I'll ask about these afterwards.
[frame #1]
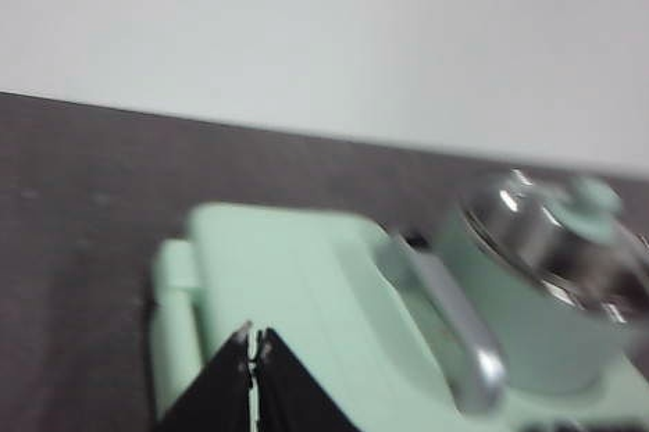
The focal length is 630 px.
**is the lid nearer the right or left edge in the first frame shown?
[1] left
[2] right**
2

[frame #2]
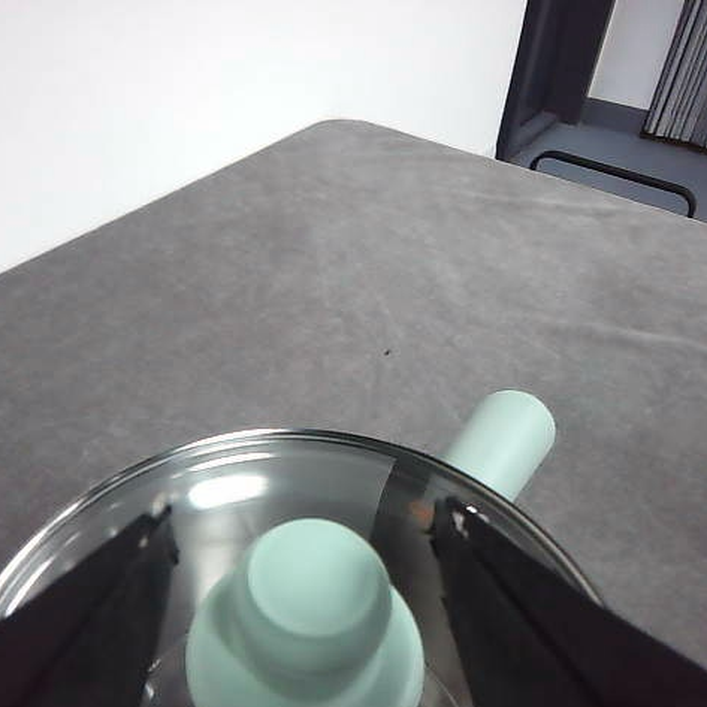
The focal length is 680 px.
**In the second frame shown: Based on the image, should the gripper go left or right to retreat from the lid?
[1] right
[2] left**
1

